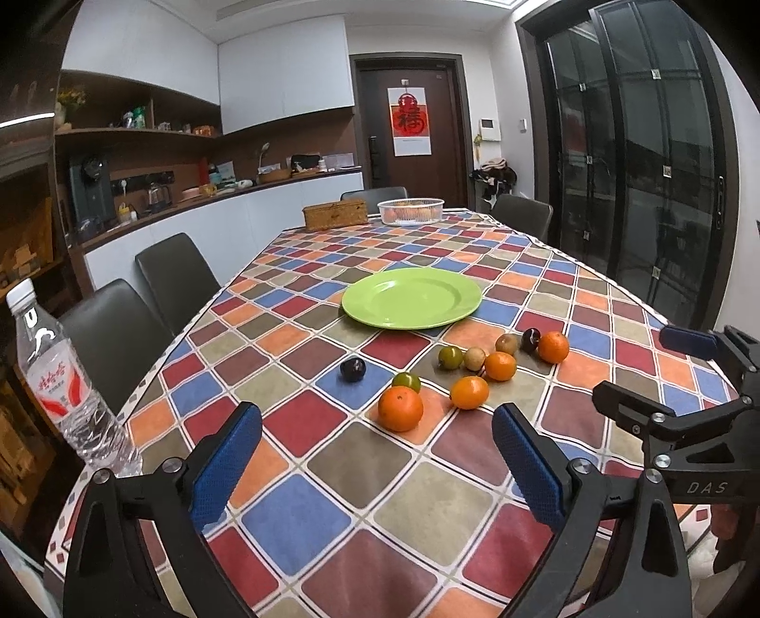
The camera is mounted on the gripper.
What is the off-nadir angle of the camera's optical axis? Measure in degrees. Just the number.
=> 63
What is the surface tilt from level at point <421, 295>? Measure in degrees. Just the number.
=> 2
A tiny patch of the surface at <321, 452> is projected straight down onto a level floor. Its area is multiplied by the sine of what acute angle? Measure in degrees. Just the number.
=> 90
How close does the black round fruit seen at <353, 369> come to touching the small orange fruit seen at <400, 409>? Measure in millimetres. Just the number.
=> 60
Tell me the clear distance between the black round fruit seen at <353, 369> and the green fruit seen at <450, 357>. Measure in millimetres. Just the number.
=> 81
